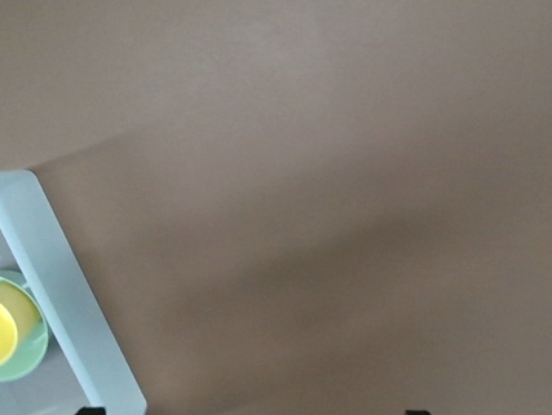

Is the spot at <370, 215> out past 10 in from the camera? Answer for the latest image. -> yep
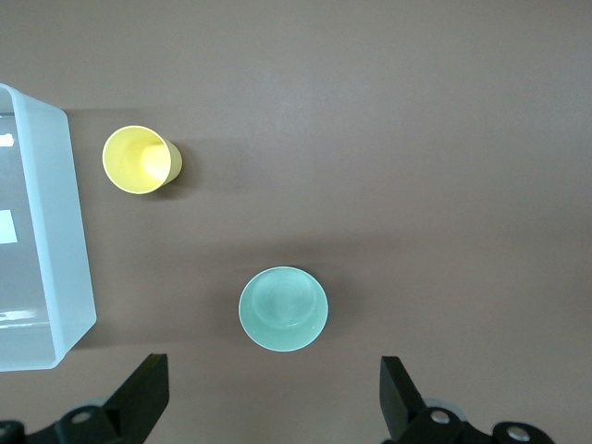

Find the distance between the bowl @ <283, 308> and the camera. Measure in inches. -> about 20.5 in
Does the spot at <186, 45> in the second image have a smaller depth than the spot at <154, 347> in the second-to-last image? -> yep
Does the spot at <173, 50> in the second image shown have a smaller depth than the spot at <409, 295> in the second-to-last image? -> yep
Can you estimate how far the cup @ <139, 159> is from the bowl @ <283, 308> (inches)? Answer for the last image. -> about 11.2 in
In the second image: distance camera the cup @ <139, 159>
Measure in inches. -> about 18.5 in
